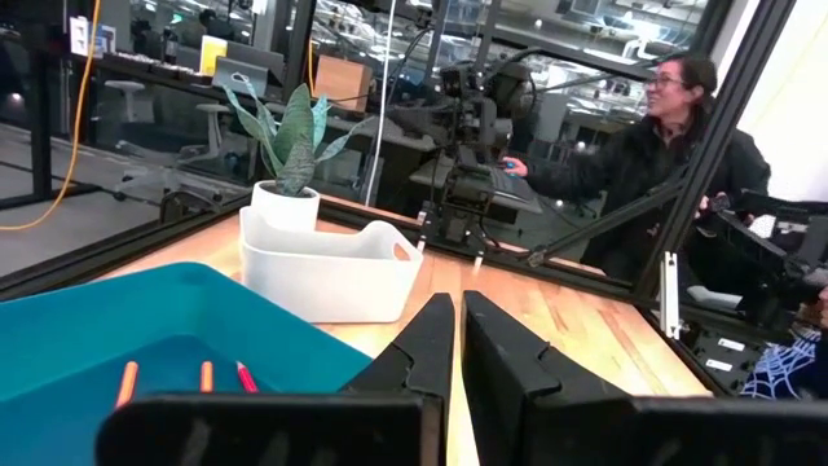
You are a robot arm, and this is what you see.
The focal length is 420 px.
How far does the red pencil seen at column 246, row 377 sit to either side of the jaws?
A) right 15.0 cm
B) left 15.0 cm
B
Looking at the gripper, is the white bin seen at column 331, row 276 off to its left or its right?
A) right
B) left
B
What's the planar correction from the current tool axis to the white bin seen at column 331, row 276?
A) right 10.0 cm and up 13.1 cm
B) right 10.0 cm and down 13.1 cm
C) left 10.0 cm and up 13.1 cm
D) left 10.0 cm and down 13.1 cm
D
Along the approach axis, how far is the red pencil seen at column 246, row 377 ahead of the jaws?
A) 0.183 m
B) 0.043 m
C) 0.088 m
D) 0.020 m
A
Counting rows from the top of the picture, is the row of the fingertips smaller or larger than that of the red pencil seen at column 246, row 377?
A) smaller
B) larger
A
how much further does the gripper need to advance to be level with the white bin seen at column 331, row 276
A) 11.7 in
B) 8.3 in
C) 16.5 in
A
